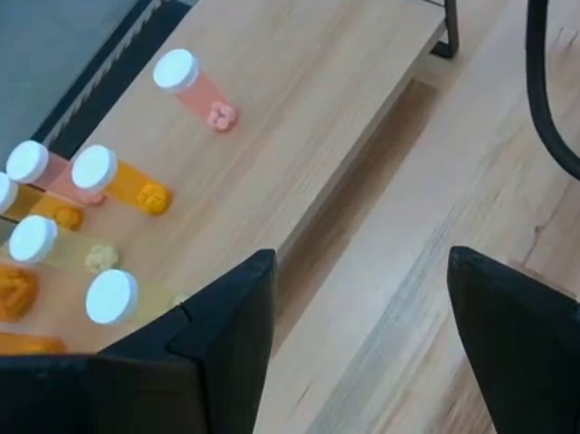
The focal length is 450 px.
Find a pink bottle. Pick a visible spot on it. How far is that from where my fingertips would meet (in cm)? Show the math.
Where the fingertips would meet: pixel (361, 268), depth ≈ 11.0 cm
Pink bottle: pixel (180, 77), depth ≈ 25.7 cm
Ahead = object depth − fingertip depth = 25.7 − 11.0 = 14.7 cm
Right of the fingertips ≈ -9.1 cm
Down from the fingertips ≈ -8.5 cm
Distance = √(ahead² + right² + down²) = √(14.7² + (-9.1)² + (-8.5)²) = 19.3 cm
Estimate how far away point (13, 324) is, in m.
0.311
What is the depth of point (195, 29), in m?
0.359
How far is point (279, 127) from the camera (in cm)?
29.9
